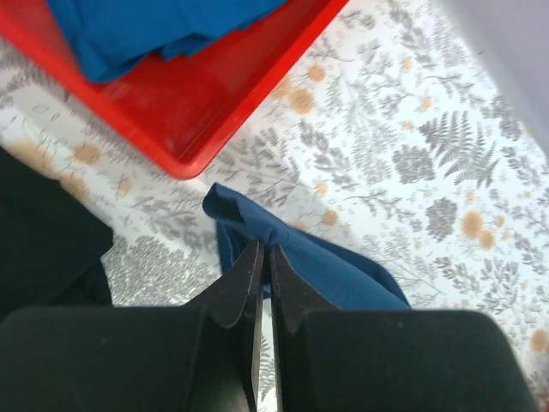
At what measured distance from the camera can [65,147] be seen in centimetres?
31.6

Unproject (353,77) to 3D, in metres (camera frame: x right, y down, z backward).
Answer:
(0.106, -0.161, -0.411)

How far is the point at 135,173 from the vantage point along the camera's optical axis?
0.338 meters

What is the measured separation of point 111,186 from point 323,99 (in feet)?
0.838

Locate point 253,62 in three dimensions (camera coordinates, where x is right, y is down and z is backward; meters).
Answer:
(-0.016, -0.160, -0.365)

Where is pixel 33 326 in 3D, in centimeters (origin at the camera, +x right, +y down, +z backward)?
(-2.3, 1.1, -3.2)

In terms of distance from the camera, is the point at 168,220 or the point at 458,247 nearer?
the point at 168,220

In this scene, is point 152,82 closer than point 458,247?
Yes

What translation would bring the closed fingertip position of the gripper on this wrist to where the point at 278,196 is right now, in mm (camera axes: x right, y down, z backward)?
(14, -33, -240)

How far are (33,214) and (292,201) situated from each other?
0.840 ft

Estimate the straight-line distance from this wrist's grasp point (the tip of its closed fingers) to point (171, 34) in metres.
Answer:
0.228

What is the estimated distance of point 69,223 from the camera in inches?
11.76

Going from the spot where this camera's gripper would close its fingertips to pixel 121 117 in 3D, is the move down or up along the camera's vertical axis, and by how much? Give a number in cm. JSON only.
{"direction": "up", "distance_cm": 8.9}

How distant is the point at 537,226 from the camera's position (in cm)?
53.9

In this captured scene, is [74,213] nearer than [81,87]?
No

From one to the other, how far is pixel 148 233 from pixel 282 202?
0.494 feet

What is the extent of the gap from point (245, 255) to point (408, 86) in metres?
0.410

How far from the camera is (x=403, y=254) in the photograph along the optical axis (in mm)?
455

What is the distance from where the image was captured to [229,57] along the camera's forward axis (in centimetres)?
35.7

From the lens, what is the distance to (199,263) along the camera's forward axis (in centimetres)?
36.5

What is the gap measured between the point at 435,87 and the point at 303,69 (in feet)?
0.646

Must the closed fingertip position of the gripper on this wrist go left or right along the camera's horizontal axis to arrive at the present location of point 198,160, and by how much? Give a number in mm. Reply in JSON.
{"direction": "left", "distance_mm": 56}

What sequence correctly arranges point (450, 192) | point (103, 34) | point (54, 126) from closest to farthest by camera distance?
point (103, 34)
point (54, 126)
point (450, 192)

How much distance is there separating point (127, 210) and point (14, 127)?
12.2 cm

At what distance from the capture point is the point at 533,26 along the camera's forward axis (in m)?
0.425

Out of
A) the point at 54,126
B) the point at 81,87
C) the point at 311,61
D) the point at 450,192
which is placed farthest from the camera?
the point at 450,192

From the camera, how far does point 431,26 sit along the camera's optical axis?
1.457ft
